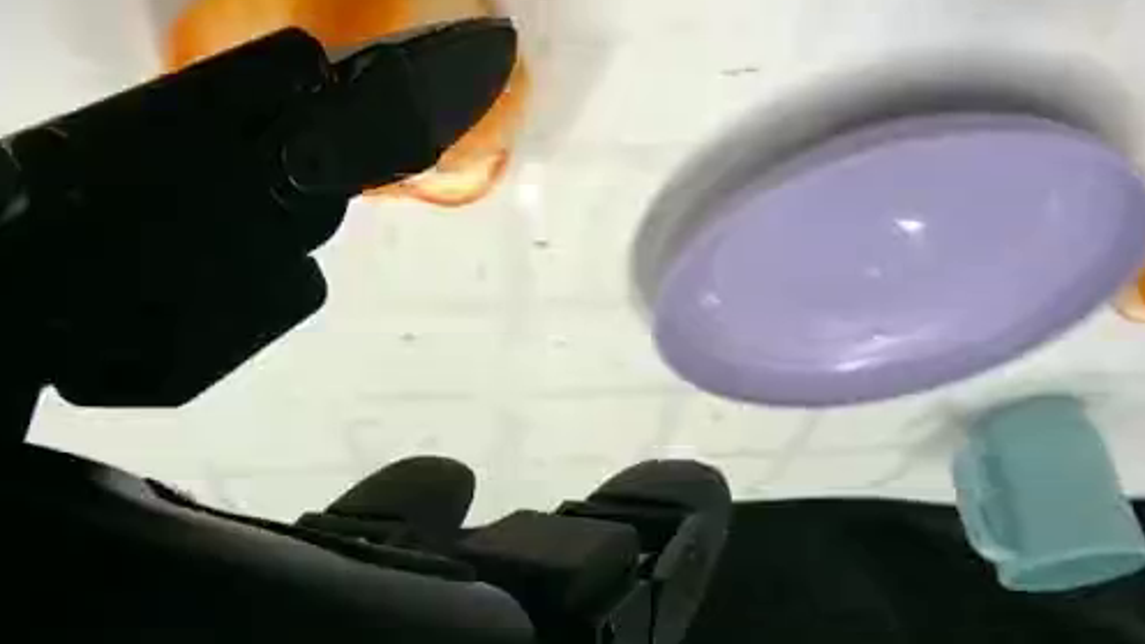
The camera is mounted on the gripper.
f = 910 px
Say someone nudges the teal mug straight away from the middle of the picture. Would it slide right or left? Answer: Right.
The lilac plate at (912, 250) would fall on which page of a book spread, left or right, if the image is printed mirrored? Answer: Left.
